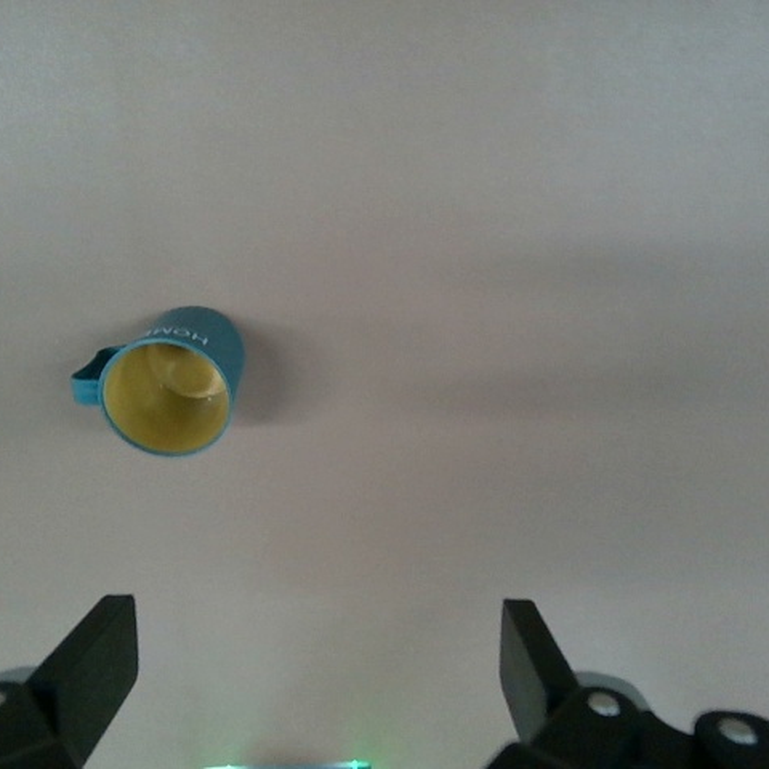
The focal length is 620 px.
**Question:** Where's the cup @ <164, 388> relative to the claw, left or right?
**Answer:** left

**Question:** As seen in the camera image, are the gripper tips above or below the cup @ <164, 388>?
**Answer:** below

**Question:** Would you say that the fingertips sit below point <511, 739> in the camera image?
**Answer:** no

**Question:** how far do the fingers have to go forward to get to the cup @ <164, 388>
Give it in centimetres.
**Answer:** 32.5 centimetres

